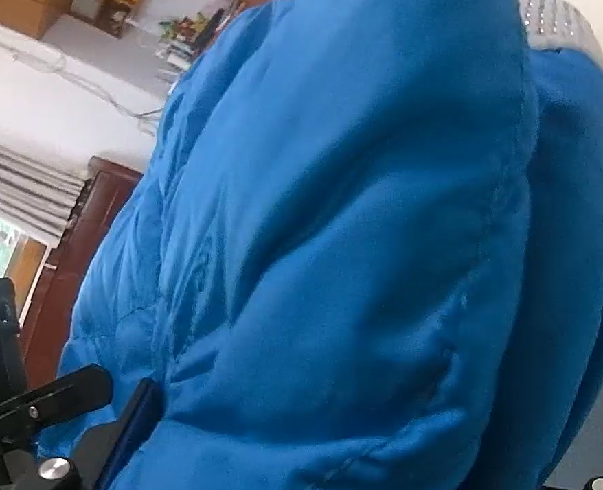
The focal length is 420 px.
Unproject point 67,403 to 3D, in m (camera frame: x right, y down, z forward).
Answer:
(-0.109, 0.073, 0.164)

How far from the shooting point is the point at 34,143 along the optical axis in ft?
7.92

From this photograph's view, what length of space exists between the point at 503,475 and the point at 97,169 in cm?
288.7

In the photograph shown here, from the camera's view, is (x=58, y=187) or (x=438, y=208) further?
(x=58, y=187)

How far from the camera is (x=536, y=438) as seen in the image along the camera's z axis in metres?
0.06

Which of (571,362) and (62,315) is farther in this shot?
(62,315)

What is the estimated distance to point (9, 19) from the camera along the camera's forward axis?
226.8 centimetres

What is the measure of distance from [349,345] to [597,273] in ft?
0.17

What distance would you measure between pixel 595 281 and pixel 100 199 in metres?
2.78

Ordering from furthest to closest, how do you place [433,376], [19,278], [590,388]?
[19,278]
[590,388]
[433,376]

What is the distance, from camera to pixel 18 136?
7.730ft

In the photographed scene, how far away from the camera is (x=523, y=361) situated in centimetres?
6.6

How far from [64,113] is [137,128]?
573 mm

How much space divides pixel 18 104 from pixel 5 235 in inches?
37.69

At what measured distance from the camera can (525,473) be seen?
6.3 centimetres

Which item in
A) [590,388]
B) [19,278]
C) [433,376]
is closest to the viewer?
[433,376]

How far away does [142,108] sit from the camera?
2917 millimetres

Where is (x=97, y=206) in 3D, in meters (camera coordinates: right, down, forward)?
(-1.292, -0.265, 2.464)

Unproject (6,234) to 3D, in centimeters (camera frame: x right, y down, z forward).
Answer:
(-191.1, -10.4, 226.1)

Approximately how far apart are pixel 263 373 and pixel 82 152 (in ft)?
9.94

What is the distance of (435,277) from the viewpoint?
2.20 inches

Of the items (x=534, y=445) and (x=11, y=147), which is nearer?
(x=534, y=445)

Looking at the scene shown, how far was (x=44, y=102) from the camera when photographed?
2498 mm
